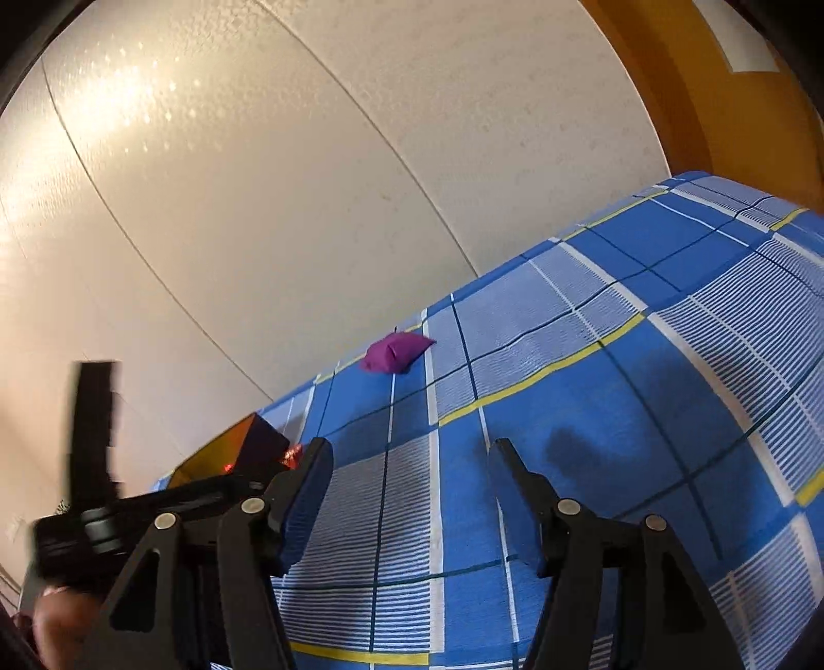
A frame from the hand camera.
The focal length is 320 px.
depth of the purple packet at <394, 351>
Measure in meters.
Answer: 0.295 m.
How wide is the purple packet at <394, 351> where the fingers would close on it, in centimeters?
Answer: 4.0 cm.
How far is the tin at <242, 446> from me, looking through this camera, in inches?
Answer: 11.0 in.
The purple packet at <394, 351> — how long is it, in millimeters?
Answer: 56 mm.
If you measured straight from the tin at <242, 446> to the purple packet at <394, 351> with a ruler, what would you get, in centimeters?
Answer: 18.2 cm.
